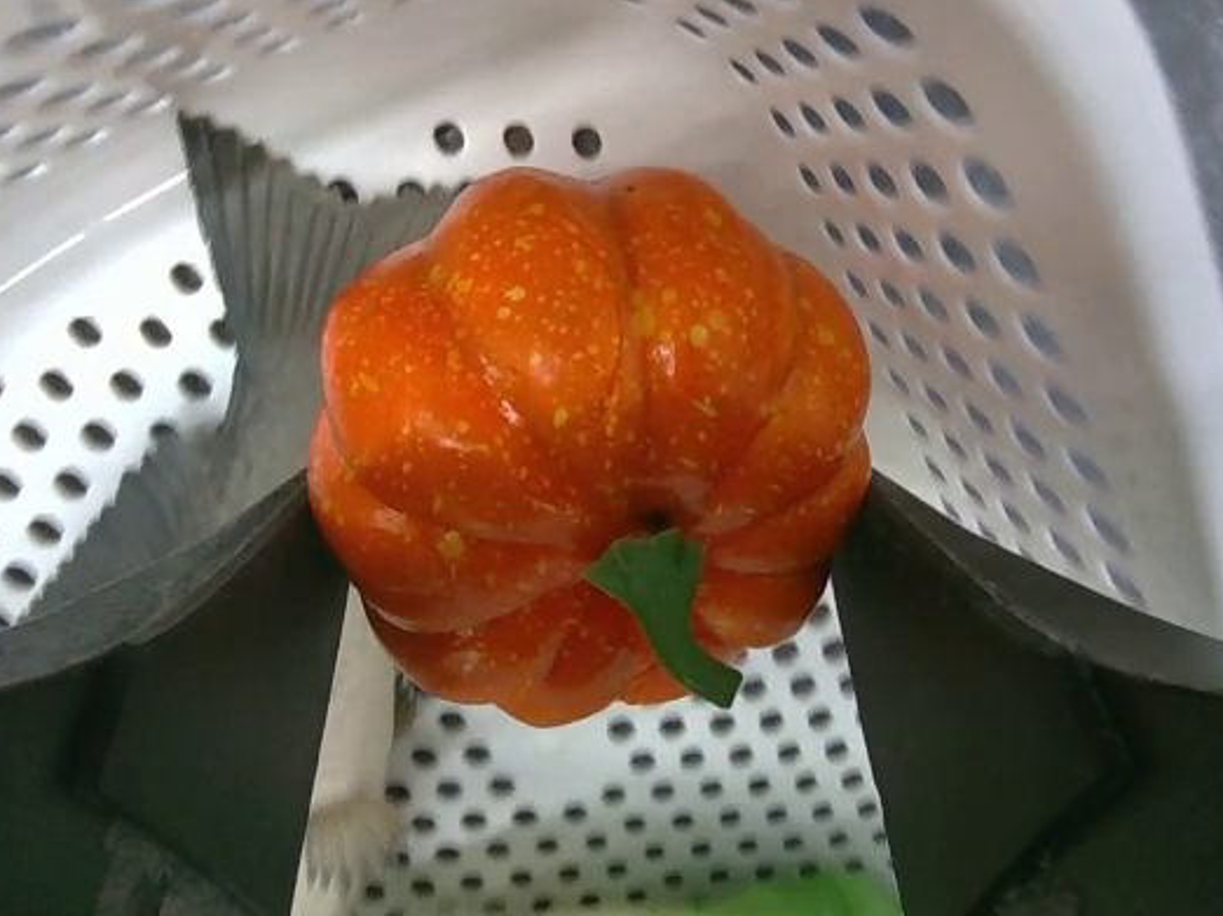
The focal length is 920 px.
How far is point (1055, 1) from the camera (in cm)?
8.4
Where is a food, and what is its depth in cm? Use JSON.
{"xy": [596, 394], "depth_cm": 10.1}
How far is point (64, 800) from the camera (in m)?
0.07
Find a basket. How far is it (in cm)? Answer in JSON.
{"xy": [821, 1], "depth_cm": 10.3}
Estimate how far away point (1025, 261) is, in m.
0.11
